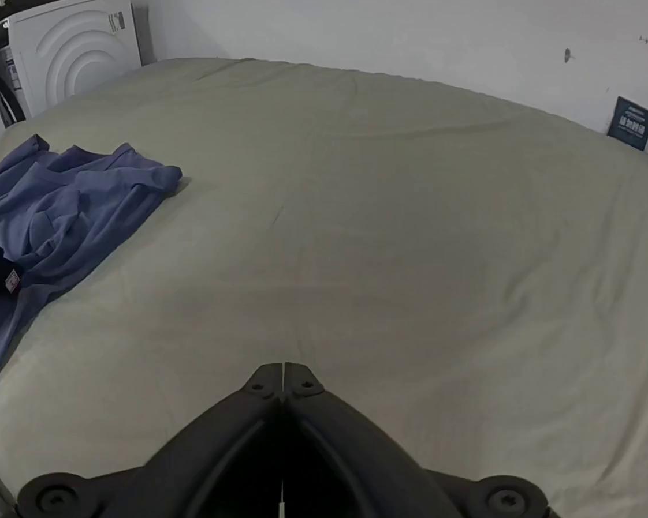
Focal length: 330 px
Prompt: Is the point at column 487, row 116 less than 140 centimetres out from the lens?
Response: yes

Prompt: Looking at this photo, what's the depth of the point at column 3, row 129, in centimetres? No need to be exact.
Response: ~61 centimetres

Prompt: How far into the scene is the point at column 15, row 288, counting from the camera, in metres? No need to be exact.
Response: ~0.23 metres

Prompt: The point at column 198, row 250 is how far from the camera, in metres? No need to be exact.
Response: ~0.30 metres

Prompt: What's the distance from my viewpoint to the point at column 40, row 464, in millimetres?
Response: ~143 millimetres

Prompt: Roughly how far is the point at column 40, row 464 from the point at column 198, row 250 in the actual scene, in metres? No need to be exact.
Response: ~0.24 metres

